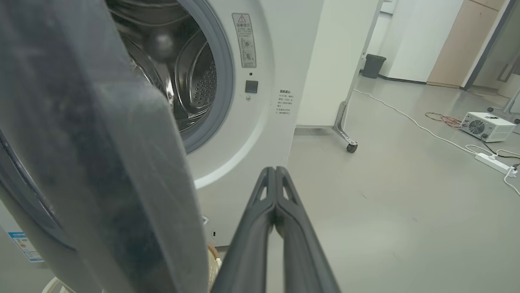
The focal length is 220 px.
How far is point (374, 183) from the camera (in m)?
1.009
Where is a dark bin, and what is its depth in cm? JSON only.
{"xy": [373, 66], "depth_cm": 333.7}
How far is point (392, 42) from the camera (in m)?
3.195
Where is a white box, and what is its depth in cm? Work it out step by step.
Position in the image: (488, 127)
Edges: (462, 118), (508, 135)
Span in pixels = sqrt((508 - 462)**2 + (135 - 118)**2) = 49 px
Real span ~ 36.4 cm
Depth = focal length * real span / span in pixels = 220 * 36.4 / 49 = 163.4 cm
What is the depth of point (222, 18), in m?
0.329
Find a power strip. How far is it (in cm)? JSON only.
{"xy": [496, 164], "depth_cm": 132.2}
